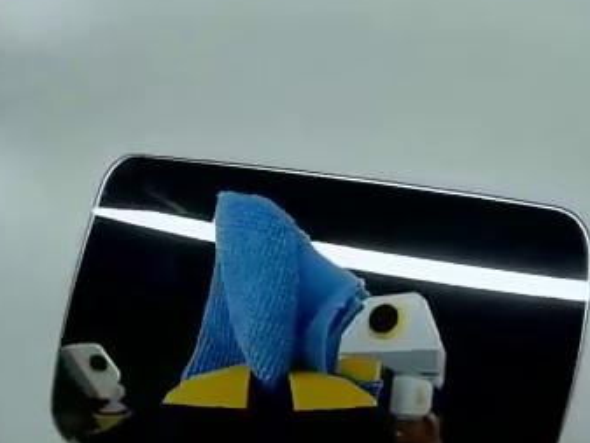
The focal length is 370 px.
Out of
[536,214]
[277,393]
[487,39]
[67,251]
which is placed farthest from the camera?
[67,251]

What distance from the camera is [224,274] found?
0.118 m

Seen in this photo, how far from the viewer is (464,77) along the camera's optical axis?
0.481 feet

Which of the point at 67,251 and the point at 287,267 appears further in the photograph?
the point at 67,251

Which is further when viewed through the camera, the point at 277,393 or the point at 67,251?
the point at 67,251

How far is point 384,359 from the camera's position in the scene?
112 millimetres

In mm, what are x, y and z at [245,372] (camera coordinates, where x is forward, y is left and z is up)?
(99, 13, -43)

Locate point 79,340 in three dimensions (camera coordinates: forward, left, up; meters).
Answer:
(0.152, 0.104, -0.061)

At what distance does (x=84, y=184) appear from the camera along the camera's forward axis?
182 mm

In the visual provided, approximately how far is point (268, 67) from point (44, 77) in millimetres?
199

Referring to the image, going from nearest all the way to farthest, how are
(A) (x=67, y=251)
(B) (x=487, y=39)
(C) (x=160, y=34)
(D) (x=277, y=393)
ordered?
(D) (x=277, y=393), (B) (x=487, y=39), (A) (x=67, y=251), (C) (x=160, y=34)

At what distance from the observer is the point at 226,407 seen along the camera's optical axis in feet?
0.262

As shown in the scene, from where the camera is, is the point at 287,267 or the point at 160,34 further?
the point at 160,34

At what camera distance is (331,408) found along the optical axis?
8.3 cm

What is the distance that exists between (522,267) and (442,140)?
6.0cm

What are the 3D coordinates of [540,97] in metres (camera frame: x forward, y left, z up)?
(0.135, -0.115, 0.054)

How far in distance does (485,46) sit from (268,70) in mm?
111

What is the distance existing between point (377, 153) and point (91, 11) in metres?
0.268

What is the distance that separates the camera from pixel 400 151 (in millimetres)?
145

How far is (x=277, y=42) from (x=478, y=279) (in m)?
0.147

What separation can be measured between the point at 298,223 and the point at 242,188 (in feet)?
0.095

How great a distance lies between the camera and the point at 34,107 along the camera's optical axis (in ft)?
0.727

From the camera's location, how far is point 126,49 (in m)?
0.207
